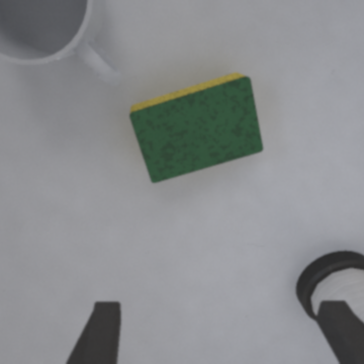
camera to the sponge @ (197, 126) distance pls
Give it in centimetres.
approximately 27.6 centimetres
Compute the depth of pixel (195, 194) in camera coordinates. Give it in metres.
approximately 0.341 metres
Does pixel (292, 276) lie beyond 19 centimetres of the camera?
yes
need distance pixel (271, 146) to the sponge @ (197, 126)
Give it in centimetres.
approximately 9.0 centimetres
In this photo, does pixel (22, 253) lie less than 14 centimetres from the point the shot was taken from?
no
